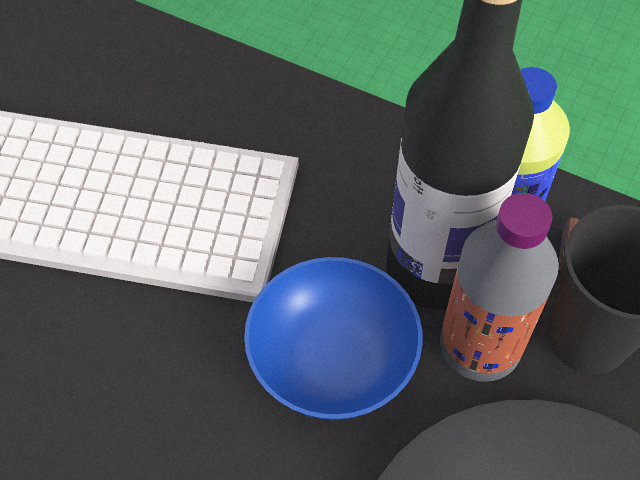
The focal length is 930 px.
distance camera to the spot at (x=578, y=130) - 165.4 cm
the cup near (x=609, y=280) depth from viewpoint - 66.2 cm
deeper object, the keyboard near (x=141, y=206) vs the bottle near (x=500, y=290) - the keyboard
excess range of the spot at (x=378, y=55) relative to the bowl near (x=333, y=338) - 107.4 cm
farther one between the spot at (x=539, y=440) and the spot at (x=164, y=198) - the spot at (x=164, y=198)
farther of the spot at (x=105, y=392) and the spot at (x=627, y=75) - the spot at (x=627, y=75)
